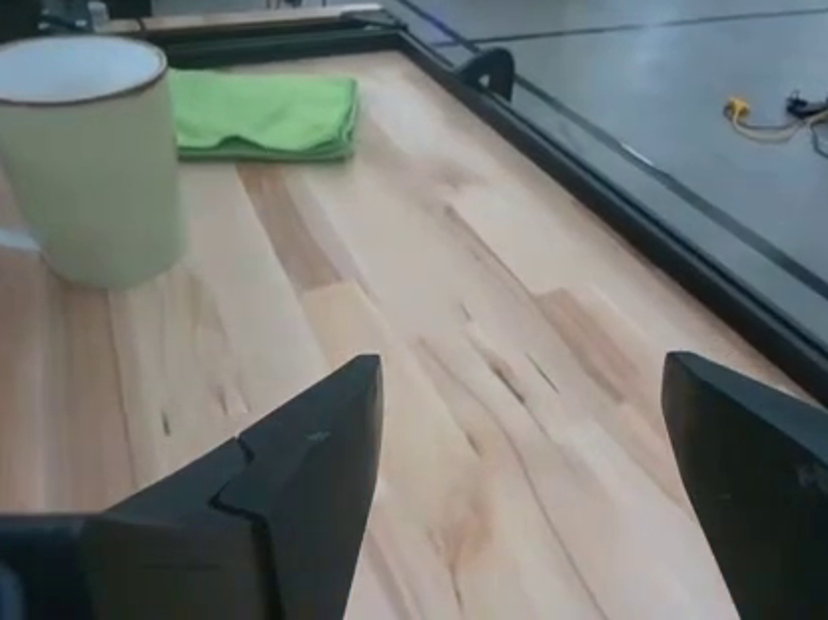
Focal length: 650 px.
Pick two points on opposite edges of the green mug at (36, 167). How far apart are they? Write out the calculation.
Actual size: about 12.0 cm
Endpoints: (24, 41), (46, 261)
Size in the image = sqrt((46 - 24)^2 + (261 - 41)^2) = 221 px
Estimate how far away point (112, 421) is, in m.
0.300
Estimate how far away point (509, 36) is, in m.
3.503
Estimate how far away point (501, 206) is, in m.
0.481
